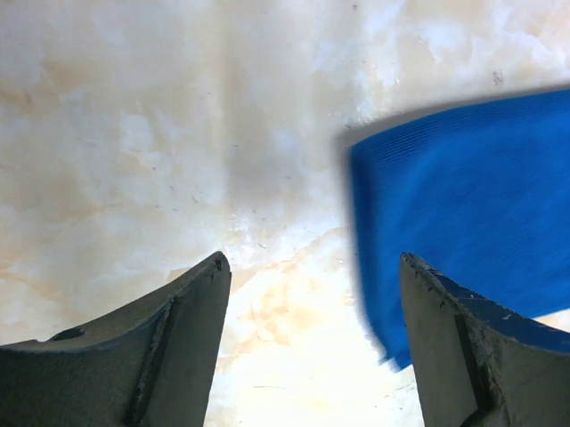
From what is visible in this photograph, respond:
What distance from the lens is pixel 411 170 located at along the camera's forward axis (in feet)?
0.639

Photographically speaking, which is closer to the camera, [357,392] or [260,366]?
[260,366]

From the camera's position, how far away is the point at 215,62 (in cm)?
16.3

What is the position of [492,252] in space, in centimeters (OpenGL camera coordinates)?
(12.5, -2.3, -22.2)

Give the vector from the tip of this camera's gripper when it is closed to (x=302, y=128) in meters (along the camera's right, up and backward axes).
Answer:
(-0.003, 0.059, -0.030)

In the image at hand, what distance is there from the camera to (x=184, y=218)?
0.186 m

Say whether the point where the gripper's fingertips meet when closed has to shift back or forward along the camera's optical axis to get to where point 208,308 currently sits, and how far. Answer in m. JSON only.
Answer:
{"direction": "back", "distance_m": 0.027}

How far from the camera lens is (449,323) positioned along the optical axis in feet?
0.302

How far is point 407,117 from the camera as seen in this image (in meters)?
0.185

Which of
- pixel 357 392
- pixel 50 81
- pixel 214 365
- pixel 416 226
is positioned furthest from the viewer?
pixel 357 392

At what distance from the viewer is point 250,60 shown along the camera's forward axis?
16.5 cm

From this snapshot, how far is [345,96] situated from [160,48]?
81 millimetres

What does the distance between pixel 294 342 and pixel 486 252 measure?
126 millimetres

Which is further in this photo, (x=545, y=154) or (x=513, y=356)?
(x=545, y=154)

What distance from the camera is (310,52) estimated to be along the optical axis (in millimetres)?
167

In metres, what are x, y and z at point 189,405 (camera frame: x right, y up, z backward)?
(-0.025, -0.051, -0.104)

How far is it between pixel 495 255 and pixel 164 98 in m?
0.201

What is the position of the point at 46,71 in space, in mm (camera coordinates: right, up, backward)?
(-92, 55, -155)

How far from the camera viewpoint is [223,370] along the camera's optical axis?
0.223m

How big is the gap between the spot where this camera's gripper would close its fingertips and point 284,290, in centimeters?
6.6

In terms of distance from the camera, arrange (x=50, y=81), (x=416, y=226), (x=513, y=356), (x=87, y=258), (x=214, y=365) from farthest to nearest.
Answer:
(x=416, y=226) > (x=87, y=258) > (x=50, y=81) > (x=214, y=365) > (x=513, y=356)

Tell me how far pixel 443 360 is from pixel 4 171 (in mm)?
180

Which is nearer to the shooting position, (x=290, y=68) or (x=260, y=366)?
(x=290, y=68)

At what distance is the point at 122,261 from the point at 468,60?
0.193 meters

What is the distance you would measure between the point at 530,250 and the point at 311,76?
172mm

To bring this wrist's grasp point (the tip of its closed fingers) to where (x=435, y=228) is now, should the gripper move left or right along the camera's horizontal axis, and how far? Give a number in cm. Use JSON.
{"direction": "right", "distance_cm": 7.3}

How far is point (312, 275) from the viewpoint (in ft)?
0.686
